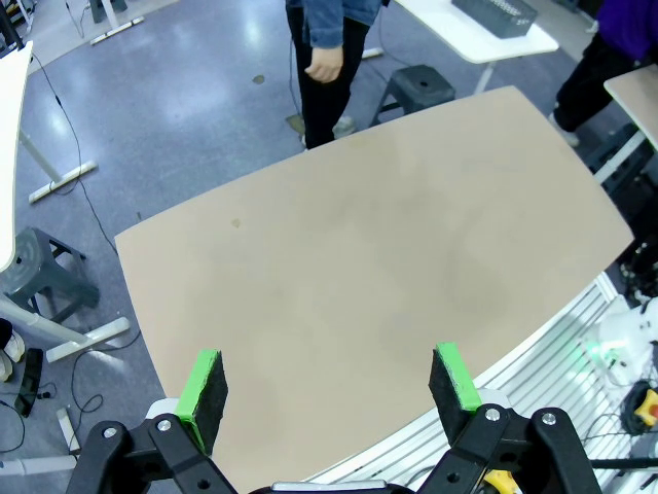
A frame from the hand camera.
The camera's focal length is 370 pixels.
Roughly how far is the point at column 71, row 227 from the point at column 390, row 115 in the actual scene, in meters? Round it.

I get 1.91 meters.

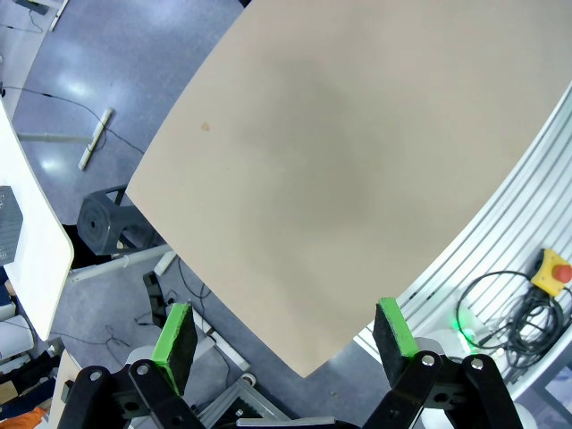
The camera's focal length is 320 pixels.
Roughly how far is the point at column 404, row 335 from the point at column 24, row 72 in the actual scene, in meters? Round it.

I get 3.74 meters.

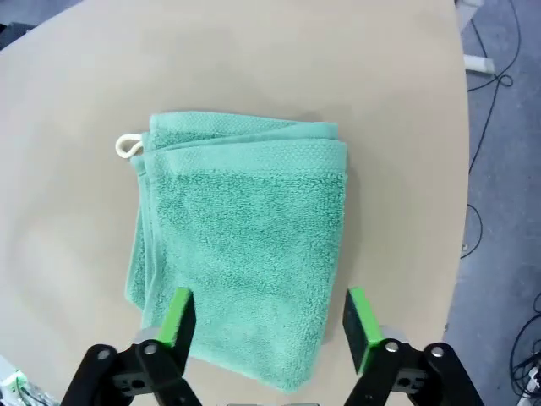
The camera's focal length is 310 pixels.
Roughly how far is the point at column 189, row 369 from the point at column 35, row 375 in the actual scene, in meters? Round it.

I get 0.38 meters.

